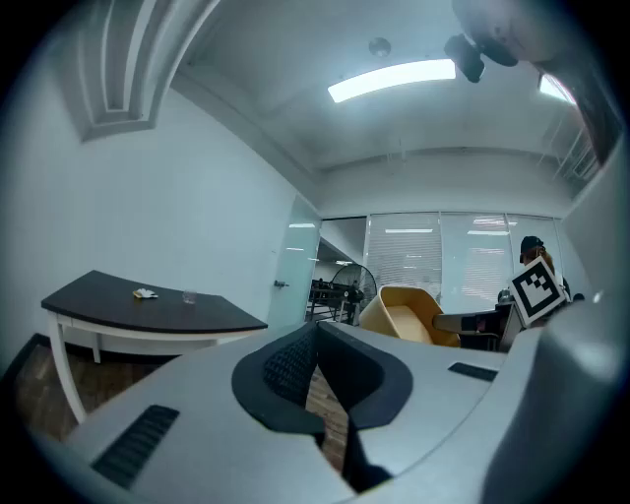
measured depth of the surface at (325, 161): 3.0 m
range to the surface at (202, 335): 0.6 m
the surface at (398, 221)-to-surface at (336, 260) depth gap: 1.8 m
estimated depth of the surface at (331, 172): 3.5 m
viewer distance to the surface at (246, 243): 1.8 m
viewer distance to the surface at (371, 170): 3.0 m
